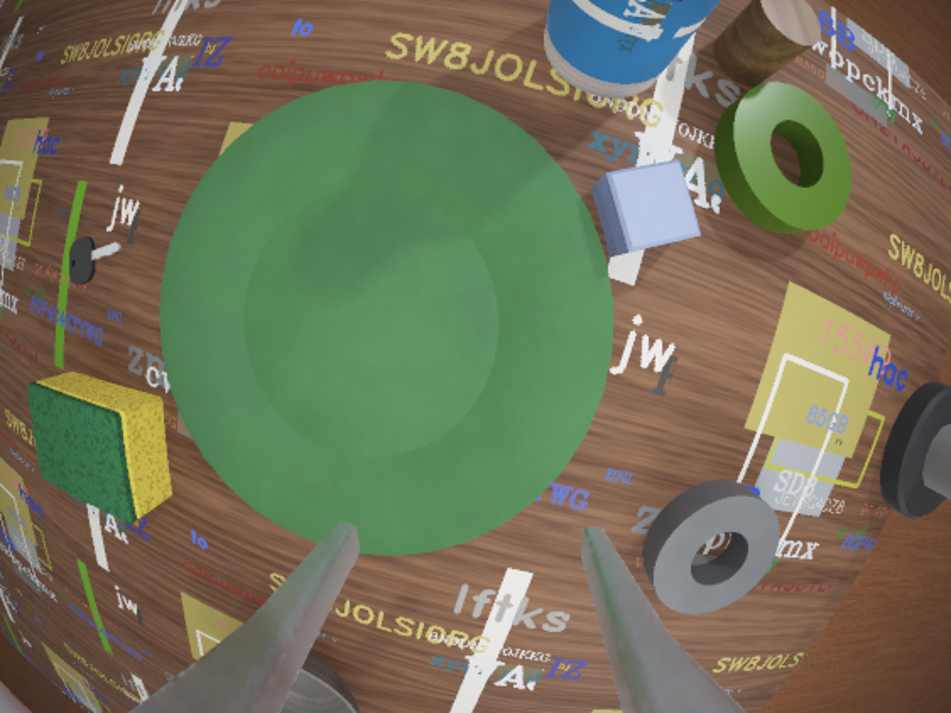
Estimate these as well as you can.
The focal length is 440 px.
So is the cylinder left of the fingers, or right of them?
right
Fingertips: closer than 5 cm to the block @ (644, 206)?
Nope
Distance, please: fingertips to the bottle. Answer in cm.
16.2
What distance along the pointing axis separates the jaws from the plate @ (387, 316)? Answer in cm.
7.5
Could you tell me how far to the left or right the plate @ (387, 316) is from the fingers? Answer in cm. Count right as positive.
-3.8
